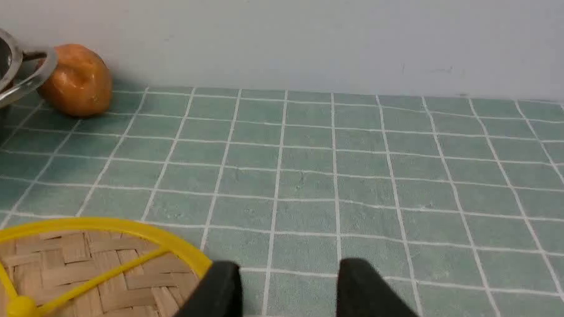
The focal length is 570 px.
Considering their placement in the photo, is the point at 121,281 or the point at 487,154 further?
the point at 487,154

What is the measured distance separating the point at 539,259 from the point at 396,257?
0.314ft

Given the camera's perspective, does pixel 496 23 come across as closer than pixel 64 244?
No

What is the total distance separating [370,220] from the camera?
42.1 centimetres

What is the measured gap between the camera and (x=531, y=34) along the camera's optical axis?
0.56 meters

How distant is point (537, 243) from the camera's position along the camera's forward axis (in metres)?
0.40

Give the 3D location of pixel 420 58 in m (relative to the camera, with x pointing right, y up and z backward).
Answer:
(0.140, 0.101, -0.577)

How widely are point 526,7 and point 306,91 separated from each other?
0.22 m

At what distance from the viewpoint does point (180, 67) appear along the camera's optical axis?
0.59 metres

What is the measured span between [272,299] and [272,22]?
0.991ft

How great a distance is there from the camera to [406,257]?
1.273 feet

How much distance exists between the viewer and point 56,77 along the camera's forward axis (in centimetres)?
51.2

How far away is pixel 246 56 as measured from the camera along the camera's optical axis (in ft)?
1.91

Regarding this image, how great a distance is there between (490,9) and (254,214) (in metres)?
0.31

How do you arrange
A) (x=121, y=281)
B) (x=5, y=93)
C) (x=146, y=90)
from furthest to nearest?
(x=146, y=90) → (x=5, y=93) → (x=121, y=281)

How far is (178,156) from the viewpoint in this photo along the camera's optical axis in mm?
494

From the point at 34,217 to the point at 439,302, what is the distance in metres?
0.29

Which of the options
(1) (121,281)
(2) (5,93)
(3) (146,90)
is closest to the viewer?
(1) (121,281)

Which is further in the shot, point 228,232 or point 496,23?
point 496,23

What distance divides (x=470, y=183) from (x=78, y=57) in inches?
14.45

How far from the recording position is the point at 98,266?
0.34 m

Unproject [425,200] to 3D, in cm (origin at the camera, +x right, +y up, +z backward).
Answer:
(11.1, -3.3, -44.2)

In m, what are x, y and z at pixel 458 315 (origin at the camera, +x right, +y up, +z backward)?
(0.106, -0.094, -0.345)
